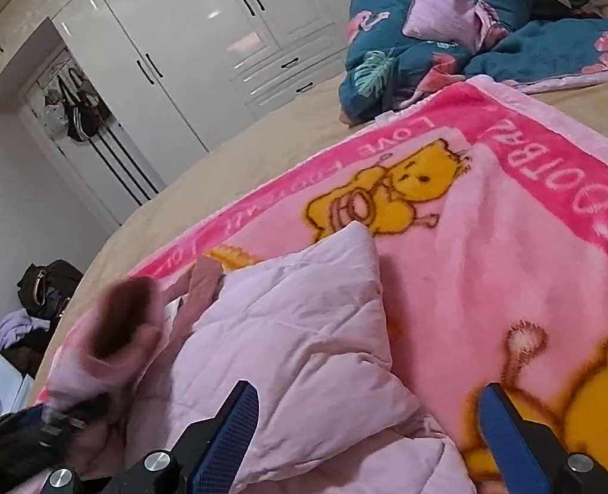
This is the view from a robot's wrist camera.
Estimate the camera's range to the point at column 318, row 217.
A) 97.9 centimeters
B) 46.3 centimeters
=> B
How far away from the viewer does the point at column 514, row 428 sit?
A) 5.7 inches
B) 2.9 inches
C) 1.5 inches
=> B
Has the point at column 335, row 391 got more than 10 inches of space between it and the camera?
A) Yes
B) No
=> B
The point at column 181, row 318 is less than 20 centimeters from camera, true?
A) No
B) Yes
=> A
